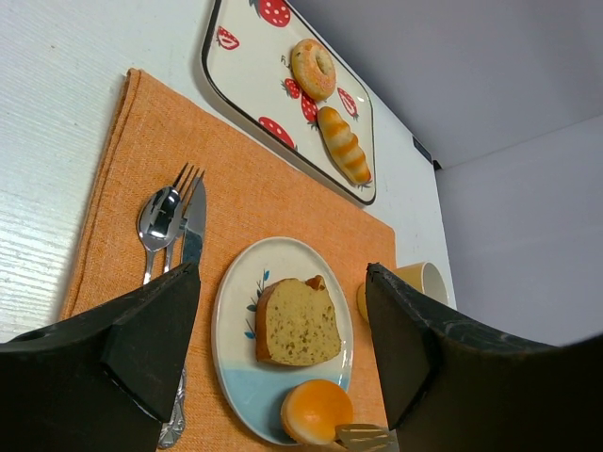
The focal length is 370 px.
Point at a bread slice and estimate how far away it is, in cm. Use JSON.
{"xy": [296, 325], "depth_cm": 36.7}
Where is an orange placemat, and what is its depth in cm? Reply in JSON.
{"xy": [260, 198], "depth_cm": 41.7}
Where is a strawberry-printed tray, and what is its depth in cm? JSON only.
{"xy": [252, 37], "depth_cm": 50.0}
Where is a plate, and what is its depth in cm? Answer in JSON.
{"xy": [256, 386], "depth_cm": 34.0}
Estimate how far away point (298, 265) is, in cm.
43.0
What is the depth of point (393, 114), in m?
0.851
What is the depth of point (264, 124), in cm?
47.1
